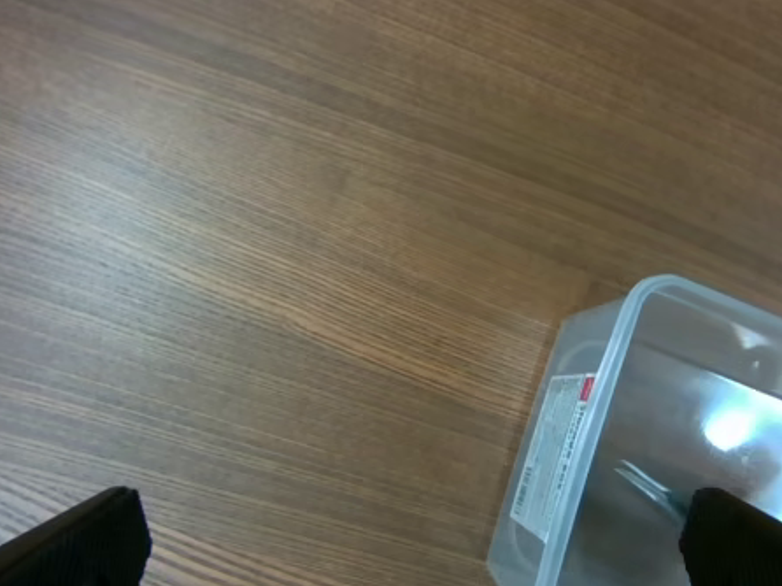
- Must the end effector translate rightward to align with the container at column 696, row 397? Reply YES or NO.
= YES
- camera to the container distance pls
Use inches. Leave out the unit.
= 14.4
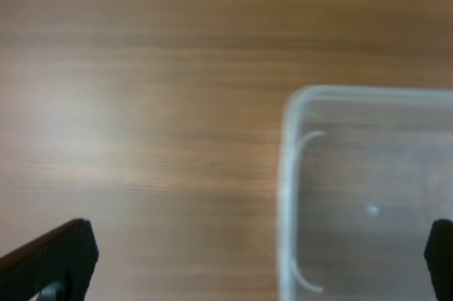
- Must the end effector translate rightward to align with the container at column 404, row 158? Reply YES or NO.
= YES
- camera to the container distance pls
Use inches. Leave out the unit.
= 13.5
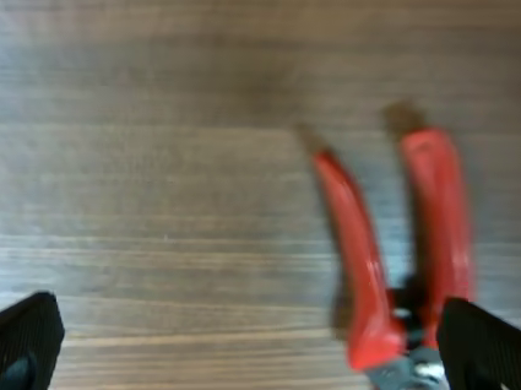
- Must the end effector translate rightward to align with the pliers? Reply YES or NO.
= YES
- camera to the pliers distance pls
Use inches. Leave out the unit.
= 6.3
